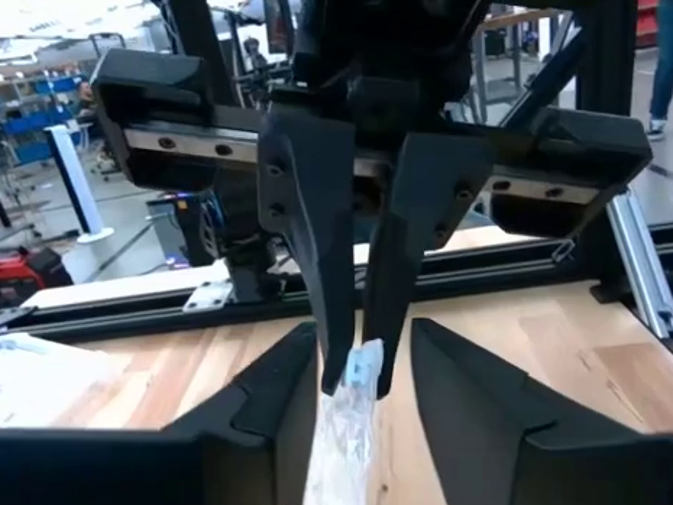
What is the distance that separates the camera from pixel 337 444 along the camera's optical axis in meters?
0.12

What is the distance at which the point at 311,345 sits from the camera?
8.9 cm

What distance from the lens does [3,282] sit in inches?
92.19

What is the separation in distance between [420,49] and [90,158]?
5.18 metres

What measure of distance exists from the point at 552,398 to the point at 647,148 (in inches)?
5.01

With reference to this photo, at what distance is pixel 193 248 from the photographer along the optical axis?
91.32 inches

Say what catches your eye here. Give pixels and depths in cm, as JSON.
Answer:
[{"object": "strip", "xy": [342, 427], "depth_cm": 12.7}]

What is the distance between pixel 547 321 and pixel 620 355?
6.9 centimetres

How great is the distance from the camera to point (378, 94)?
0.503ft

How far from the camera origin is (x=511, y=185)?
0.17 meters

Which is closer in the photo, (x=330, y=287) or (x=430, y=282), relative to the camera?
(x=330, y=287)

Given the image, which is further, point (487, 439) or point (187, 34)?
point (187, 34)

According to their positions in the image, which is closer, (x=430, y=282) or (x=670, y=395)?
(x=670, y=395)

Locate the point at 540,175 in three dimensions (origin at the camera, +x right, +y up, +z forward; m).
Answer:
(0.071, 0.027, 0.166)

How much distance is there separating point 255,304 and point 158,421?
167 millimetres

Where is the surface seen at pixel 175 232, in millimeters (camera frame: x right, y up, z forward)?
(-841, 105, 2428)

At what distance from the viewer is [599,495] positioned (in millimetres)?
47

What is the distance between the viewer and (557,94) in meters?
0.42
